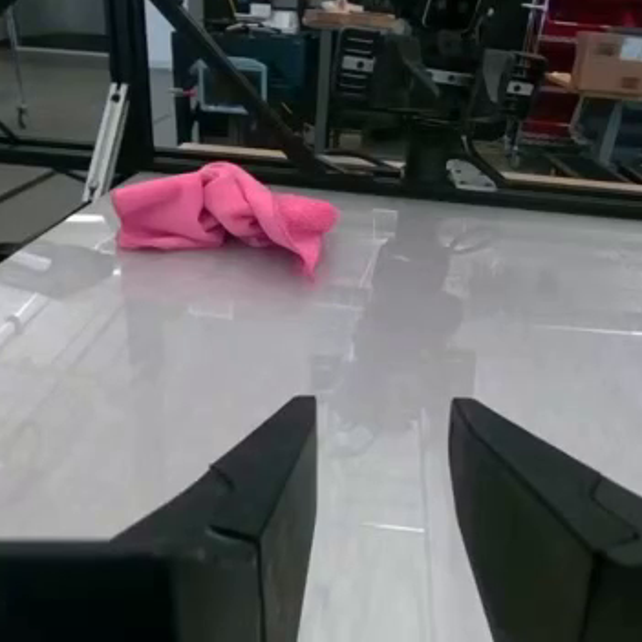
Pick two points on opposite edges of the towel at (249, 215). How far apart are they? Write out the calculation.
Real size ≈ 18.8 cm
Edges: (110, 197), (331, 227)
Size in pixels = √((331 − 110)² + (227 − 197)²) = 223 px
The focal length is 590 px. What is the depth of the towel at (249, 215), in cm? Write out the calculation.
Distance from the camera = focal length × real size / size in pixels = 590 × 18.8 / 223 = 49.7 cm
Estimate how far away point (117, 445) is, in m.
0.300
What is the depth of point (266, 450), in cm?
8.0
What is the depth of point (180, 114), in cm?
245.2
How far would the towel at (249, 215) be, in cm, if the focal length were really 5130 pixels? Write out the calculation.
Distance from the camera = focal length × real size / size in pixels = 5130 × 18.8 / 223 = 432.5 cm
